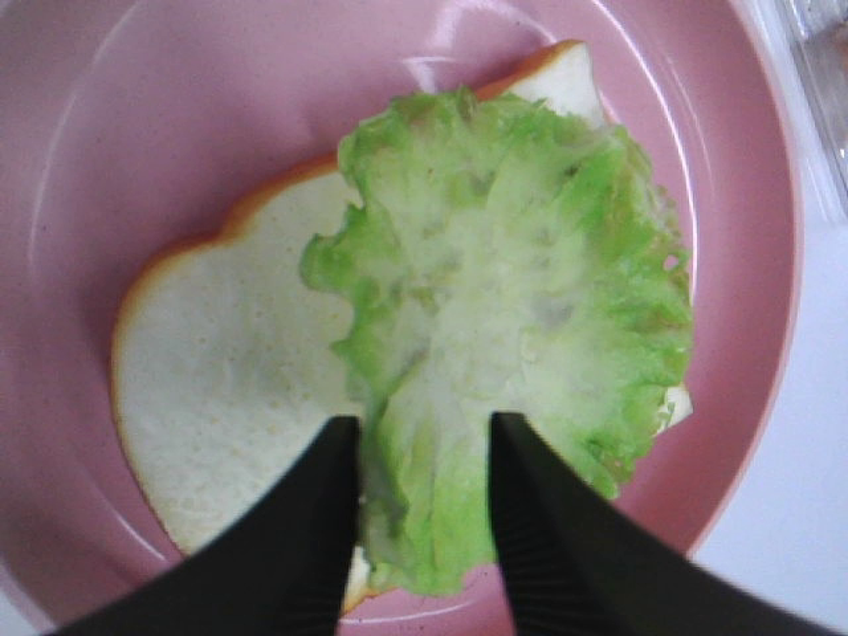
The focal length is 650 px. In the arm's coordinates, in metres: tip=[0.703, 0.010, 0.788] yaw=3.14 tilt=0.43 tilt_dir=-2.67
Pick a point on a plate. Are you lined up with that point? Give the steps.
Plate: at (151, 111)
Where the gripper would land: (392, 432)
Gap right in the picture ≈ -0.041 m
Gap up in the picture ≈ 0.063 m
Picture right, in the arm's axes = (cos(yaw), sin(yaw)) = (cos(3.14), sin(3.14)) = (-1.000, 0.002)
Picture up, in the arm's axes = (-sin(yaw), cos(yaw)) = (-0.002, -1.000)
Move = gap right × picture right + gap up × picture up = -0.041 × (-1.000, 0.002) + 0.063 × (-0.002, -1.000) = (0.041, -0.063) m
New position = tip + move = (0.703, 0.010) + (0.041, -0.063) = (0.744, -0.053) m
Distance to move = √(0.041² + (-0.063)²) = 0.075 m
Lined up (within 0.02 m)? 0.075 ≥ 0.02, so no
